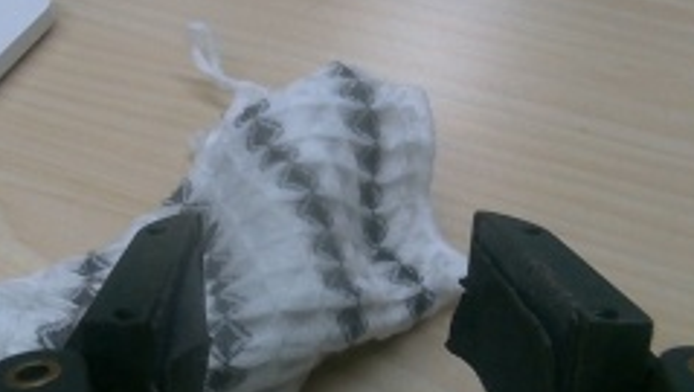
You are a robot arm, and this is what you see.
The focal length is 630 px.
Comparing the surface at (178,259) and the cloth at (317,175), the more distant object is the cloth at (317,175).
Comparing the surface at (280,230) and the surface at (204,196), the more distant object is the surface at (204,196).
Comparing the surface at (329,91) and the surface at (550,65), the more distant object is the surface at (550,65).
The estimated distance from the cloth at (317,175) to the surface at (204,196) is 0.036 meters.
